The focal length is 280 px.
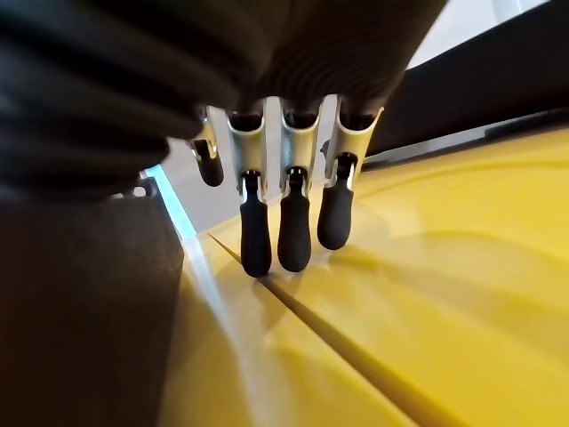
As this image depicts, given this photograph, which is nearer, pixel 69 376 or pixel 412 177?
pixel 69 376

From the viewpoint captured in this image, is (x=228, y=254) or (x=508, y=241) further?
(x=228, y=254)

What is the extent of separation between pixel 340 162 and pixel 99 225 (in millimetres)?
96

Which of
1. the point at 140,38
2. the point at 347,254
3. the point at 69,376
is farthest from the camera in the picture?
the point at 347,254

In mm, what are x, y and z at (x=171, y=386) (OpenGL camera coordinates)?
(-32, -52, -91)

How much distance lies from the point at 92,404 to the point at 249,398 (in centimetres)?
4.3

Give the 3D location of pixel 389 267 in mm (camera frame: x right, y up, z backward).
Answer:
(42, -14, -99)

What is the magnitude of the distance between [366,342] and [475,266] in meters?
0.039

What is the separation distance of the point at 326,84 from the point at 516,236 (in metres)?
0.073

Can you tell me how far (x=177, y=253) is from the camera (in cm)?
24.5

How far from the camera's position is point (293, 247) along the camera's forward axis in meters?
0.116

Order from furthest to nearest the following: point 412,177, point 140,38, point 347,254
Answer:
point 412,177, point 347,254, point 140,38

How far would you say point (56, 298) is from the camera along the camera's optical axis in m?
0.076

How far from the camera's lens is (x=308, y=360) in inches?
2.97

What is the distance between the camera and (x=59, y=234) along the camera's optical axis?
0.274 ft

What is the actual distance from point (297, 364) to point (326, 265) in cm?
5.1

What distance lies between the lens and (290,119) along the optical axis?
0.094 m

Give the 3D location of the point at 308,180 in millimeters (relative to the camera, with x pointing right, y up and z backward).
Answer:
(15, 19, -115)

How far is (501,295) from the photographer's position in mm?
66

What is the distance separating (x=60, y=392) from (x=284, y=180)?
0.311 feet

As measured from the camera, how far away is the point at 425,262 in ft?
0.302

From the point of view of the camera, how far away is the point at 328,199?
0.114 metres

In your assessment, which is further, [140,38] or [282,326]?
[282,326]
